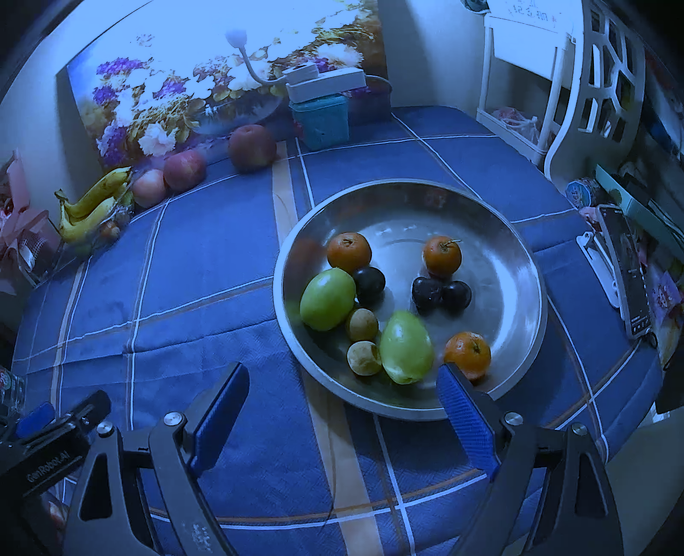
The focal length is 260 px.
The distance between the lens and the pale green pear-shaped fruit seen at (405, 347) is 16 centimeters.
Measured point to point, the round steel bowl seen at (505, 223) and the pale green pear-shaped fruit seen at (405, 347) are 17 centimeters apart.
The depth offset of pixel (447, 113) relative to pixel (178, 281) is 18 centimeters.
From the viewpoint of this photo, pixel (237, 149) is 32 centimeters away.
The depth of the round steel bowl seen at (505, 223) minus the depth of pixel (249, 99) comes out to -12 centimeters.
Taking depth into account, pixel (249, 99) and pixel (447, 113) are 40 centimeters apart.
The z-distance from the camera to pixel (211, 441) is 7 centimeters.
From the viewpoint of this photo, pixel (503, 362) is 17 centimeters away.
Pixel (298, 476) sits 15 centimeters from the camera.
